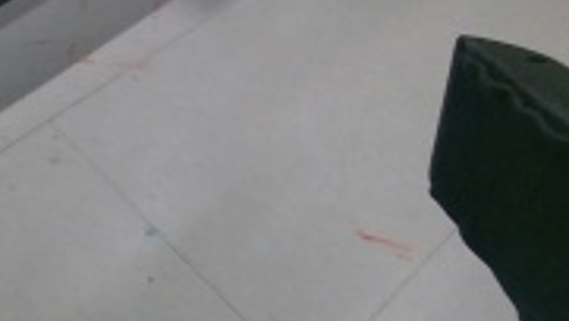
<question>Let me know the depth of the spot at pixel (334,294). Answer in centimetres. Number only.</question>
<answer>16.7</answer>
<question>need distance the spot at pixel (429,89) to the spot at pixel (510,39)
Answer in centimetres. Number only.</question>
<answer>3.9</answer>
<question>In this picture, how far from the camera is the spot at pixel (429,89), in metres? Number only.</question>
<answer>0.210</answer>
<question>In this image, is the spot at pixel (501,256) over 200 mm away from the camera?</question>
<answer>No</answer>
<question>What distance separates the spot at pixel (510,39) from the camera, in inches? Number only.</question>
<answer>9.1</answer>
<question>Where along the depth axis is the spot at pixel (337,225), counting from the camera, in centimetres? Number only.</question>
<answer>17.8</answer>
